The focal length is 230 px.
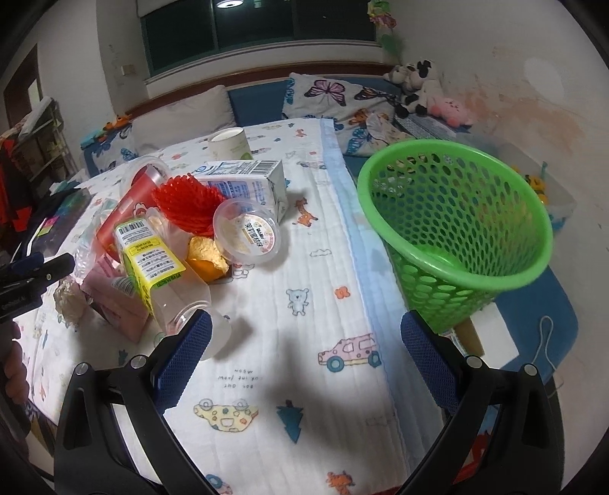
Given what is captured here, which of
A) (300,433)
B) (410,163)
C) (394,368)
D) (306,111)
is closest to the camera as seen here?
(300,433)

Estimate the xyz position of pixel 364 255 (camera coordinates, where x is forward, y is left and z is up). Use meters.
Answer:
(0.223, -0.056, -0.008)

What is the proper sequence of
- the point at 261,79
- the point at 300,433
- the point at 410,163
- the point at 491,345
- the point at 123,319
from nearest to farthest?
the point at 300,433
the point at 123,319
the point at 410,163
the point at 491,345
the point at 261,79

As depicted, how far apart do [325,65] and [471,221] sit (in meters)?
1.465

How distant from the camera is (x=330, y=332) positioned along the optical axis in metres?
0.174

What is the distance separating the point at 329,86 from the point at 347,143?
33.3 cm

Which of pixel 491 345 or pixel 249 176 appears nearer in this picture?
pixel 249 176

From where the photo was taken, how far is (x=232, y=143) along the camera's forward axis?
0.902 feet

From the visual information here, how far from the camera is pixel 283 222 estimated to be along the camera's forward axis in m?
0.268

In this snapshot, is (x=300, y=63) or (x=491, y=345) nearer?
(x=491, y=345)

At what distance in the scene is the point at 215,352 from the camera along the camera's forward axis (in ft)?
0.515

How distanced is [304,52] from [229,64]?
2.003 feet

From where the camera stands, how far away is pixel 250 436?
0.120 meters

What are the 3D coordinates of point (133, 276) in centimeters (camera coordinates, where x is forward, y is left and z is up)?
(16.6, 15.3, -2.6)

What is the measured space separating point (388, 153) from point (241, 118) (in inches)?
42.57

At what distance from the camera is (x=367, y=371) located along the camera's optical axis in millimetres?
149

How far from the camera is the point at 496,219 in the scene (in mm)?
293

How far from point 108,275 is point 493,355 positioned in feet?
2.313

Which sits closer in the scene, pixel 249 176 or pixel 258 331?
pixel 258 331

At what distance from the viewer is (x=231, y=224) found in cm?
20.8

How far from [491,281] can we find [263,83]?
131.0cm

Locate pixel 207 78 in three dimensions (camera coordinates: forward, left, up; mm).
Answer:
(1444, 814, 1390)

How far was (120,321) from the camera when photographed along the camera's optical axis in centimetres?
17.0
